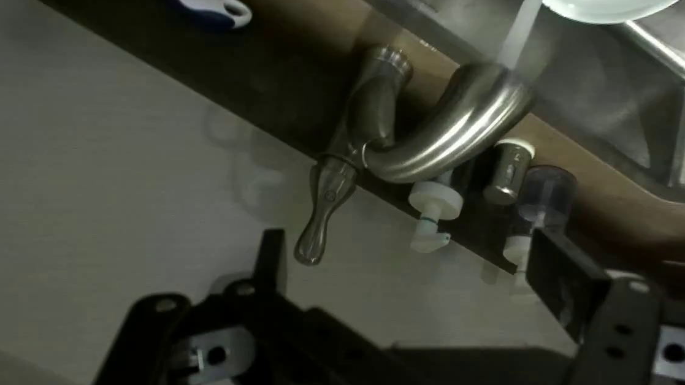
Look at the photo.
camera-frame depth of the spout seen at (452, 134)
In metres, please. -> About 0.284 metres
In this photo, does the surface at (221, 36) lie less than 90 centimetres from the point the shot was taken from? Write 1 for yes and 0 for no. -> 1
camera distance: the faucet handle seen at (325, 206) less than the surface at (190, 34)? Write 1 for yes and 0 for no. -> 1
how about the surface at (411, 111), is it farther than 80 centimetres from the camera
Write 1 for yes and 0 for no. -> 0
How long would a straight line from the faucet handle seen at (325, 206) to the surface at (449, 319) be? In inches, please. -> About 10.9 inches
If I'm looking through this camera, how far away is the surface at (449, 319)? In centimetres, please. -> About 59.3 centimetres
